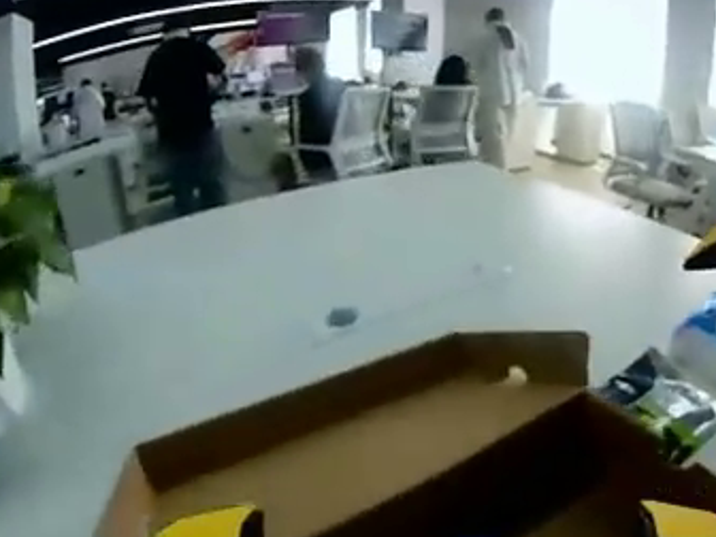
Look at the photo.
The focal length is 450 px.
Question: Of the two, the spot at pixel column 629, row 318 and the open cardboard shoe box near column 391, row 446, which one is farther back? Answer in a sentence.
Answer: The farther one is the spot at pixel column 629, row 318.

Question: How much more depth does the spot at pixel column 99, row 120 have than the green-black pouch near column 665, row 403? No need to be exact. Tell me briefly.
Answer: Close to 159in.

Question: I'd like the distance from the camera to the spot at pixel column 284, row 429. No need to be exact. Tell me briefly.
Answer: Roughly 13in from the viewpoint.

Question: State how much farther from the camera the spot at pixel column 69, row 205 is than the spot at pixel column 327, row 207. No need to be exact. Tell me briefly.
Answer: Around 61in, I think.

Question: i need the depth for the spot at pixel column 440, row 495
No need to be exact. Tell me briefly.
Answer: 9in from the camera.

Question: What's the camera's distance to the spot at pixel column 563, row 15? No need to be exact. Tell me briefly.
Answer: Close to 173in.

